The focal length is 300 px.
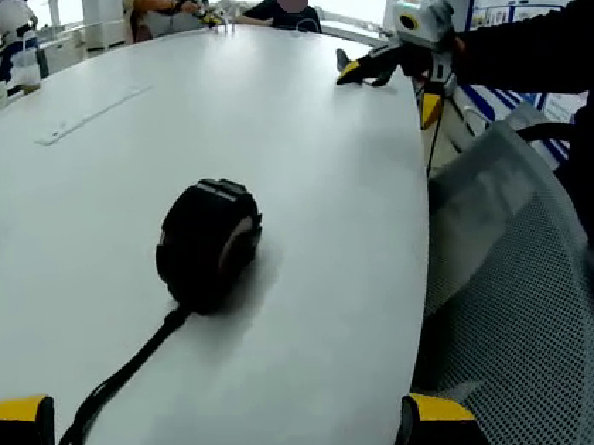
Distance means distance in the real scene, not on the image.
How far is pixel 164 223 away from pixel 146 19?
64.66 inches

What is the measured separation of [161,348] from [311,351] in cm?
11.4

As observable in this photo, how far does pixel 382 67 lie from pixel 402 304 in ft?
1.048

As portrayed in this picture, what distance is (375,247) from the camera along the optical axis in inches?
12.39

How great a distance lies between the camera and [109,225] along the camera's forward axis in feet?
0.877

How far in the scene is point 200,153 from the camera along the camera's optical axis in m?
0.387

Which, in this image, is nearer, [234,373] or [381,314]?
[234,373]

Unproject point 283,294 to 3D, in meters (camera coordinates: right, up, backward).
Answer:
(-0.011, -0.060, -0.247)

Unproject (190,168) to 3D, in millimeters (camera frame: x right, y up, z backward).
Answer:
(-132, 71, -359)

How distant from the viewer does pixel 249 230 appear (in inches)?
8.65

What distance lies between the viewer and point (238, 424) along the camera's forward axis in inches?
6.37

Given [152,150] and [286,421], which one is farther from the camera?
[152,150]

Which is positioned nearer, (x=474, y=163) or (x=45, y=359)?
(x=45, y=359)

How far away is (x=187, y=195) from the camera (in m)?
0.184

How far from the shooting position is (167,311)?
0.211 metres

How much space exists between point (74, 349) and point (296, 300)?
0.619 ft

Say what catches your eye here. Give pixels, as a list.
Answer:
- grey mesh office chair [512,286]

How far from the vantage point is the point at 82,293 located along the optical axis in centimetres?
20.4
